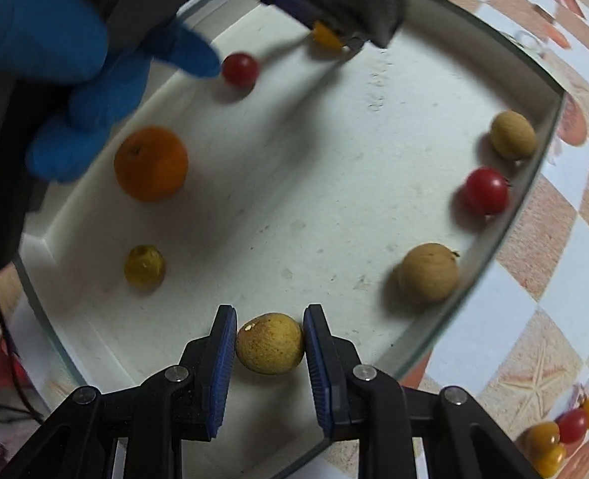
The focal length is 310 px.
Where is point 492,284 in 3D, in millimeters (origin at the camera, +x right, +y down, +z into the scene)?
(105, 24, 137)

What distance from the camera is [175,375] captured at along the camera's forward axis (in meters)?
0.074

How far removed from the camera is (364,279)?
14.4 centimetres

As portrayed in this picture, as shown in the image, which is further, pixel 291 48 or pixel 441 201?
pixel 291 48

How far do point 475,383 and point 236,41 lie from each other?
0.256 m

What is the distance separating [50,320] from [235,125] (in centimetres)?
16.4

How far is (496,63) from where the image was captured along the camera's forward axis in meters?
0.134

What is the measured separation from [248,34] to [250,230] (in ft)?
0.461

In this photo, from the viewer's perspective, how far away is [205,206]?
15.9 cm

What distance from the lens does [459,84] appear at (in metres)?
0.152

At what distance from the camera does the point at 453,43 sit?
0.490 ft

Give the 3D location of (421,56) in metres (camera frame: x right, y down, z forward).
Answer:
(0.082, -0.114, 0.158)

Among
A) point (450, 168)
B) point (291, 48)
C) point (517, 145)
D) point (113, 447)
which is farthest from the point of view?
point (291, 48)

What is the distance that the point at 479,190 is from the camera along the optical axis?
0.123 metres

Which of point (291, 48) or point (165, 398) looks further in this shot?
point (291, 48)

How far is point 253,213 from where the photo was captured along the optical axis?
15.5 centimetres

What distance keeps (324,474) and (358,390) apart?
104 mm

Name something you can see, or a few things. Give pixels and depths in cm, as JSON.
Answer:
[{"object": "small yellow fruit", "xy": [145, 266], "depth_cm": 14.5}, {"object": "red tomato", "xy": [240, 68], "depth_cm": 14.9}, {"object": "tan round fruit", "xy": [270, 343], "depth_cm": 10.5}]
